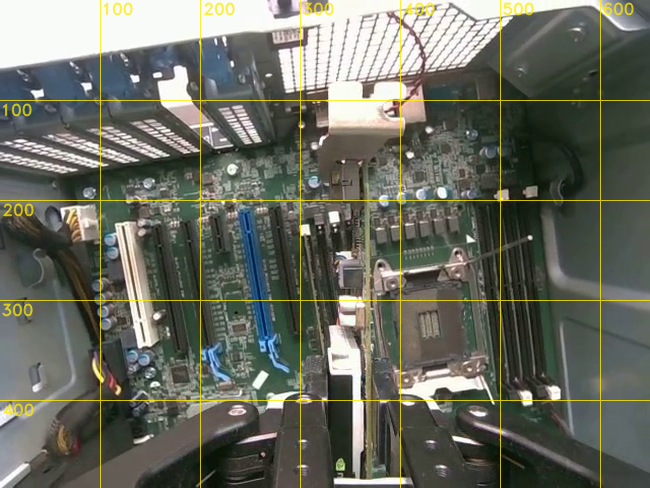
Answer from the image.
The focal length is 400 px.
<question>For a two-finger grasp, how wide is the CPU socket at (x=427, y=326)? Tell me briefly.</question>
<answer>About 4.8 centimetres.</answer>
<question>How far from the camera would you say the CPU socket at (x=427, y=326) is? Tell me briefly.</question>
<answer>28.8 centimetres or so.</answer>
